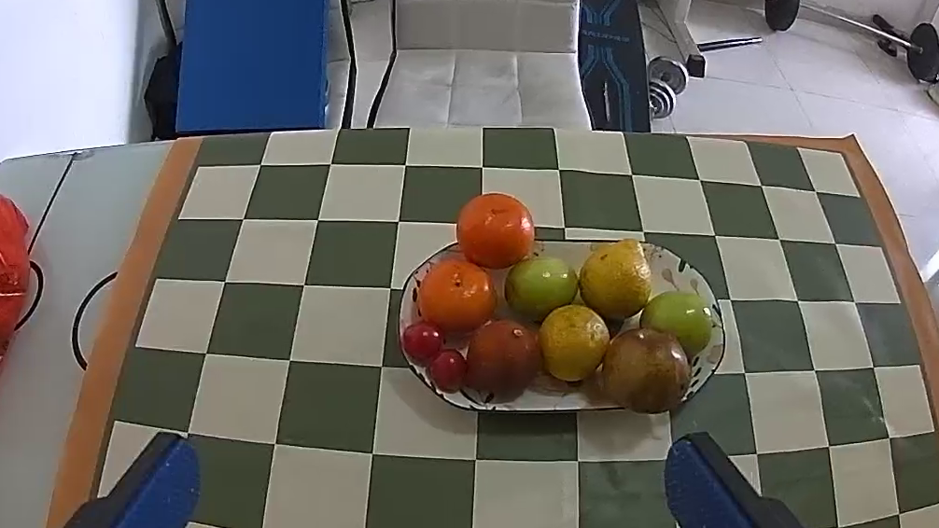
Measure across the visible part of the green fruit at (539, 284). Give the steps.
True size ≈ 5.6 cm
Opposite edges: (509, 303), (568, 267)
Size in the image = √((568 − 509)² + (303 − 267)²) = 69 px
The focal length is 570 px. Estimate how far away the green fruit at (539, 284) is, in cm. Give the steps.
Distance from the camera = focal length × true size / size in the image = 570 × 5.6 / 69 = 46.3 cm
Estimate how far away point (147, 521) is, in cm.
8.7
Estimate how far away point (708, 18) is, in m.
2.015
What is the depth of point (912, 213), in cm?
143.3
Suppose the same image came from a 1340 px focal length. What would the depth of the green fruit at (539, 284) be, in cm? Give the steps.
Distance from the camera = focal length × true size / size in the image = 1340 × 5.6 / 69 = 108.8 cm
